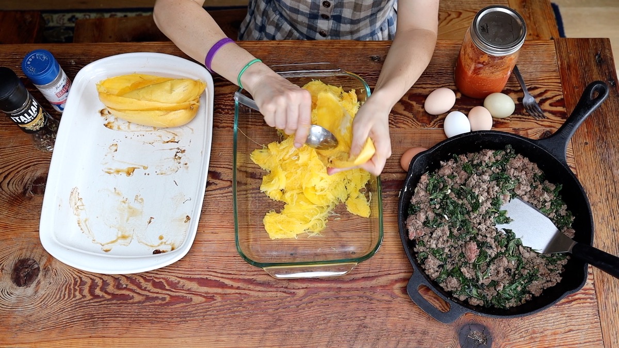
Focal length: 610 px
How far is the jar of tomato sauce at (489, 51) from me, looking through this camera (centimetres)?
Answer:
92.3 centimetres
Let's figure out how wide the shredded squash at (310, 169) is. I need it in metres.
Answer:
0.181 metres
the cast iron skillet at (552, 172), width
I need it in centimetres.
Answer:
29.5 centimetres
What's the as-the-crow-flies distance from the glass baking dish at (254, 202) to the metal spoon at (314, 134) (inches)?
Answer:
6.3 inches
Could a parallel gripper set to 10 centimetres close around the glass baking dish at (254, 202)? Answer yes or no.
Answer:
No
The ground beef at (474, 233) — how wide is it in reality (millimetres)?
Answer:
243 millimetres
